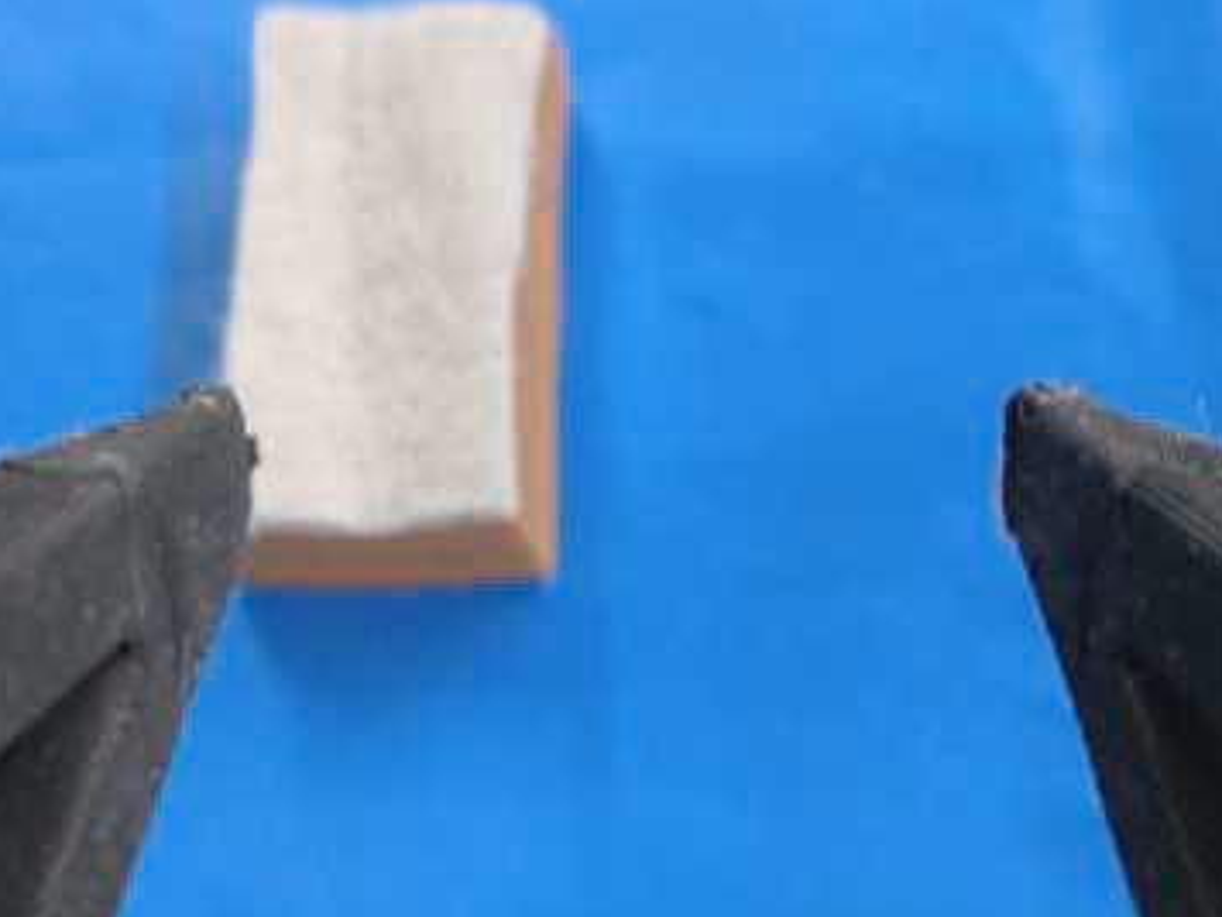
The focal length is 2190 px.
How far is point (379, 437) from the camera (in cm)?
37.6
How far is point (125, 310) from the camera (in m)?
0.428
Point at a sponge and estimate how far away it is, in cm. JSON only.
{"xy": [399, 255], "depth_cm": 39.2}
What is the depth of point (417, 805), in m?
0.374
